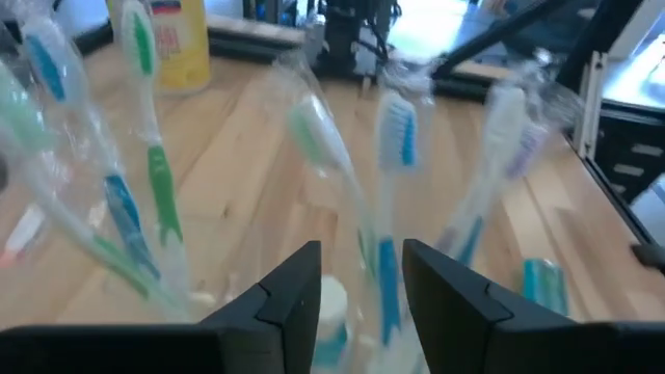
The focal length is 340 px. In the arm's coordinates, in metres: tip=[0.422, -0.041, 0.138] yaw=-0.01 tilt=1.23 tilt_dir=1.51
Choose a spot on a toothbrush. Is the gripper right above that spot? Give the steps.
Toothbrush: pixel (52, 53)
Spot straight below the gripper: below the picture
Gap right in the picture ~ -0.118 m
Gap up in the picture ~ 0.054 m
Picture right, in the arm's axes = (cos(yaw), sin(yaw)) = (cos(-0.01), sin(-0.01)) = (1.000, -0.010)
Picture up, in the arm's axes = (-sin(yaw), cos(yaw)) = (0.010, 1.000)
Move = gap right * picture right + gap up * picture up = -0.118 * (1.000, -0.010) + 0.054 * (0.010, 1.000) = (-0.117, 0.055) m
Target = tip + move = (0.422, -0.041) + (-0.117, 0.055) = (0.305, 0.014) m
Length of the move = sqrt((-0.117)**2 + 0.055**2) = 0.129 m
Lined up (within 0.02 m)? 0.129 >= 0.02, so no
